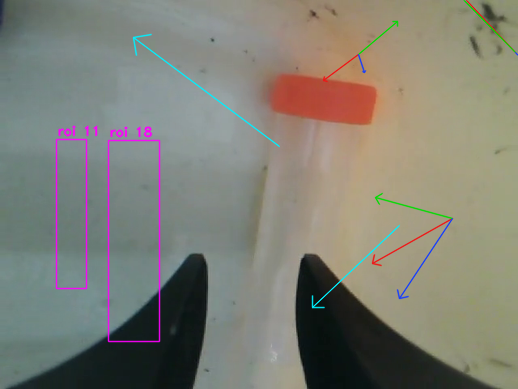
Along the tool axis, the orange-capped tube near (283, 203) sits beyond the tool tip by 0.039 m.
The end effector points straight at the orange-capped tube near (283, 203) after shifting 0.011 m right and 0.009 m up.
